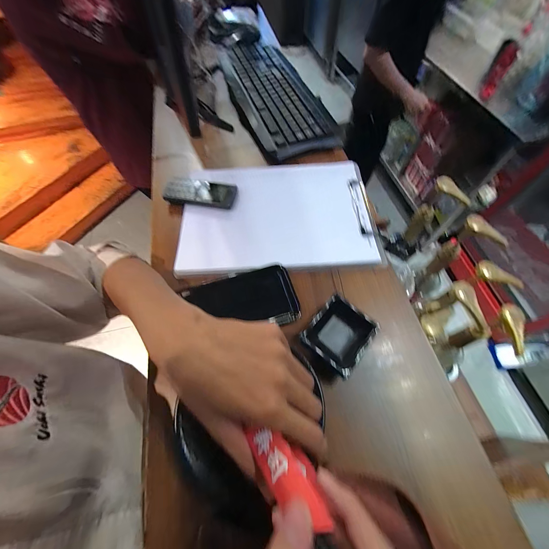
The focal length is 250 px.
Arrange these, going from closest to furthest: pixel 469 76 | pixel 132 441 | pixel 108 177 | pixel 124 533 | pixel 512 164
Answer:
pixel 124 533 → pixel 132 441 → pixel 512 164 → pixel 469 76 → pixel 108 177

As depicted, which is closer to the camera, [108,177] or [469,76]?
[469,76]

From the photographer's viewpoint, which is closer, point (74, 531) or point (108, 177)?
point (74, 531)

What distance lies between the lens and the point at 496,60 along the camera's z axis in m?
1.08

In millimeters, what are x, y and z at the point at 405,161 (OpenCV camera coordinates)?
(944, -813, 1808)

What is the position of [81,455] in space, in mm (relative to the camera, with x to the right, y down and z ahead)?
(-166, 156, 216)

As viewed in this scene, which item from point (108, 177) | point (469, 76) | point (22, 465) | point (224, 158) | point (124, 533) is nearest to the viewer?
point (22, 465)

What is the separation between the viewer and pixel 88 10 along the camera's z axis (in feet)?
1.91

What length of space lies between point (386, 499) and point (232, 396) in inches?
7.73

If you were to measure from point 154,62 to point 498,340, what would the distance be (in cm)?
195.9

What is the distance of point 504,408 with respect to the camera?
1.10m

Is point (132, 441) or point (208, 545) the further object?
point (132, 441)

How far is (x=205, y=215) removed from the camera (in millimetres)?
416

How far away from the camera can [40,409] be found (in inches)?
8.03

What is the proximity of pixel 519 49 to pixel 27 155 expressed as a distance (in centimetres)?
312.1

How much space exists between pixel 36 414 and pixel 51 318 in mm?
88

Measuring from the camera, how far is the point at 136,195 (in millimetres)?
2036

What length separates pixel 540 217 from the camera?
3.729 feet

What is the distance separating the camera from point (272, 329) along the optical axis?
0.21 metres

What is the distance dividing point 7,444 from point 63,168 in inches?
97.20

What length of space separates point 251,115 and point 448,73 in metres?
1.57

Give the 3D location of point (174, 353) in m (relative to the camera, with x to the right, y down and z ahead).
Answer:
(-0.074, 0.059, 0.187)

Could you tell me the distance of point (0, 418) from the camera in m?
0.18
